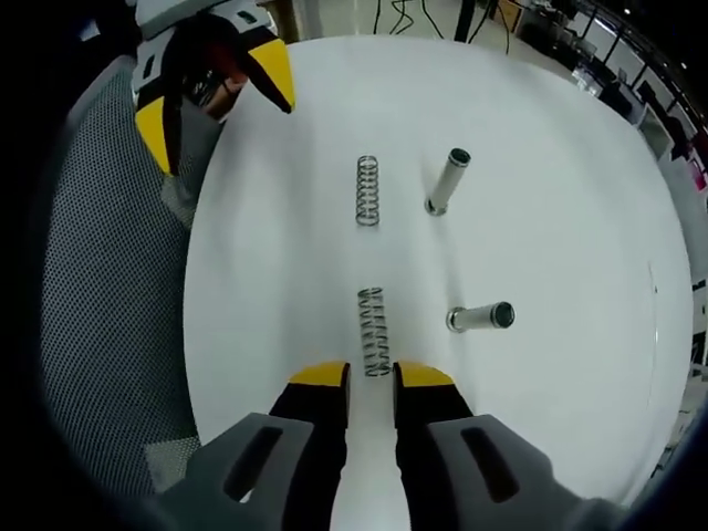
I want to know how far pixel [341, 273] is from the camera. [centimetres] Close to 14.9 centimeters.
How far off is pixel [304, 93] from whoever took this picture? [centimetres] About 20.7 centimeters.
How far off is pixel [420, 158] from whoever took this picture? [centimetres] Roughly 17.4 centimeters from the viewpoint.
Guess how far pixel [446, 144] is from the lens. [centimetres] About 17.9 centimeters.
